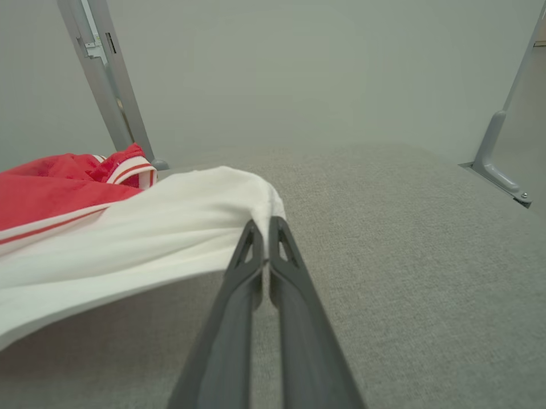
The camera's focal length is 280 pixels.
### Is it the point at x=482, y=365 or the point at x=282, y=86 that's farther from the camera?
the point at x=282, y=86

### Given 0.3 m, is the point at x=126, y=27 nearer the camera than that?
no

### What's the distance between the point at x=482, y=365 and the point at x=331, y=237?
around 0.121 m

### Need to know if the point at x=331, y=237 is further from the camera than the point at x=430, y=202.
no

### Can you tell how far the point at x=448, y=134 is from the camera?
around 0.813 m

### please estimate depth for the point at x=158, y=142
around 0.627 m

